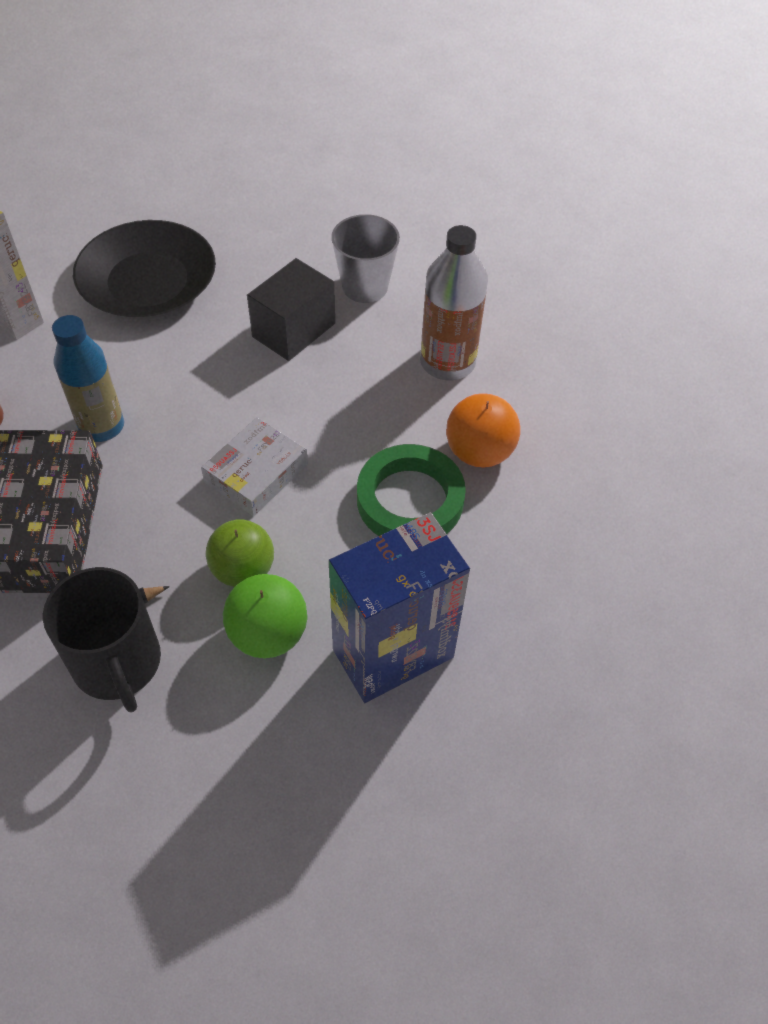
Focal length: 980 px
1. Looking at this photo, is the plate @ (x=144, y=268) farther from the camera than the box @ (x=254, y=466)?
yes
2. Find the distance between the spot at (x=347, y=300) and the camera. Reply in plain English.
Estimated at 1186mm.
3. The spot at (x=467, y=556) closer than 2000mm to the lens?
yes
